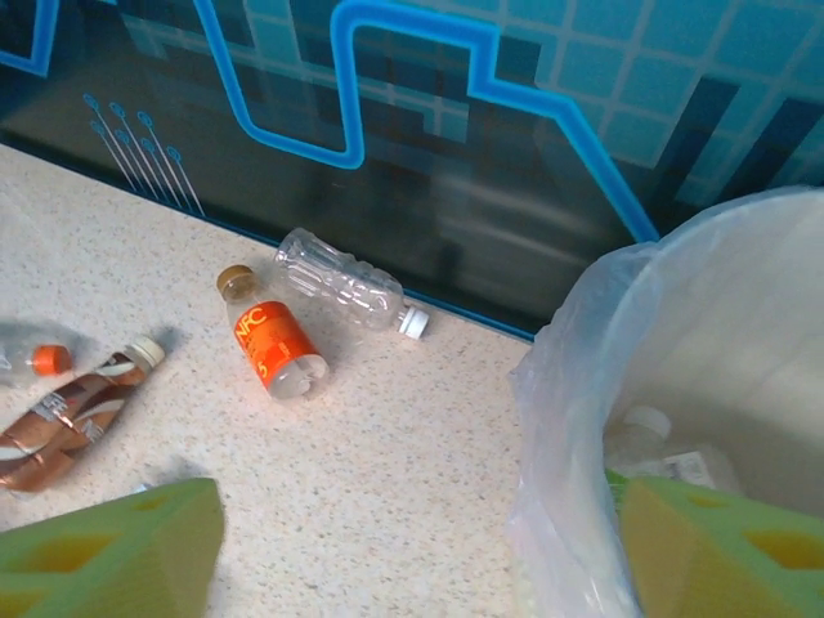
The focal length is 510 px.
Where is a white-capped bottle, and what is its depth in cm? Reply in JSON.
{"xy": [644, 431], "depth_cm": 39.6}
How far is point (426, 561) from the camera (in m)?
0.414
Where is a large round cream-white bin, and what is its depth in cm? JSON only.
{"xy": [734, 271], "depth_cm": 24.2}
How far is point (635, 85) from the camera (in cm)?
28.6
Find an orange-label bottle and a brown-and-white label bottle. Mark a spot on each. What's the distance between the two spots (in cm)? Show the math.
Orange-label bottle: pixel (273, 348), depth ~ 44.8 cm
Brown-and-white label bottle: pixel (71, 406), depth ~ 43.3 cm
Difference in the image plane ~ 17.9 cm
Depth difference = 44.8 - 43.3 = 1.5 cm
Straight-line distance = sqrt(difference in the image plane**2 + depth difference**2) = sqrt(17.9**2 + 1.5**2) = 18.0 cm
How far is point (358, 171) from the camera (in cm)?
44.5
